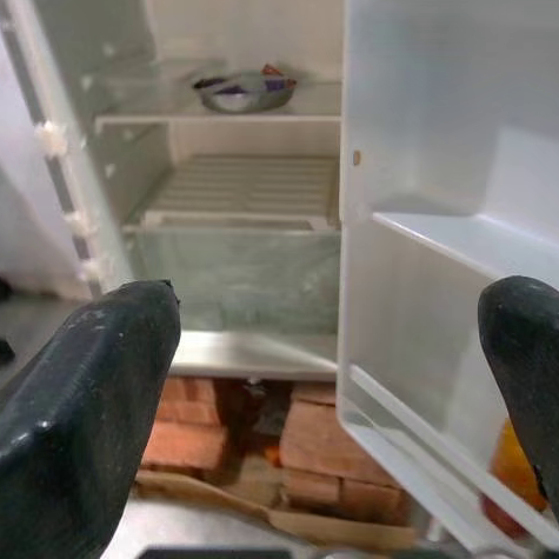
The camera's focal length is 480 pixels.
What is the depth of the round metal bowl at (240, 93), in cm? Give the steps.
Actual size ≈ 14.5 cm
Edges: (202, 100), (297, 83)
Apparent size = √((297 - 202)² + (100 - 83)²) = 97 px
Distance from the camera = focal length · actual size / apparent size = 480 · 14.5 / 97 = 71.8 cm
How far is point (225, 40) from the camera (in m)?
0.879
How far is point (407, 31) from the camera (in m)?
0.414
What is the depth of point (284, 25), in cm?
85.6
